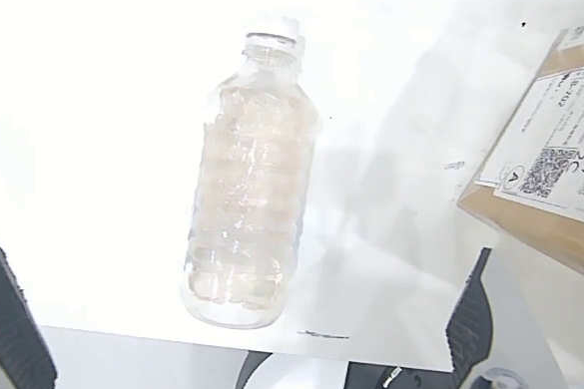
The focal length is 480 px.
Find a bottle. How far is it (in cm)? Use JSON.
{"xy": [259, 125], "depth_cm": 26.8}
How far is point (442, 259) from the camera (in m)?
0.327
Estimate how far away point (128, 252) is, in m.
0.337
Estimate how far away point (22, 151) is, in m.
0.326
